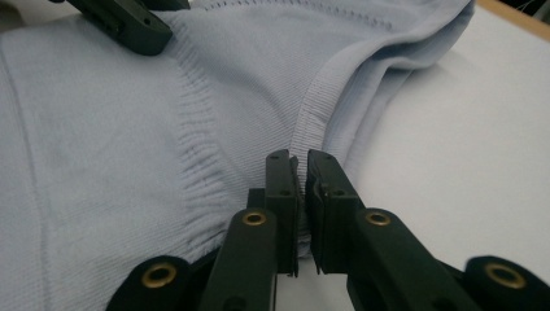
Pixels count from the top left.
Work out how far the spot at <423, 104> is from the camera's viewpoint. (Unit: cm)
About 17.8 cm.
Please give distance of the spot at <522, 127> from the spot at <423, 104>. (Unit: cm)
That's roughly 6.3 cm.
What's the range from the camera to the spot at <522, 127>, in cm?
17.7 cm, roughly.
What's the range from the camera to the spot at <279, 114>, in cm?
Looks like 11.3 cm.
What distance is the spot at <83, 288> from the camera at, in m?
The camera is 0.074 m from the spot at <83, 288>.
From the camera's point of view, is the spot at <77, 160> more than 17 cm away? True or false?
False
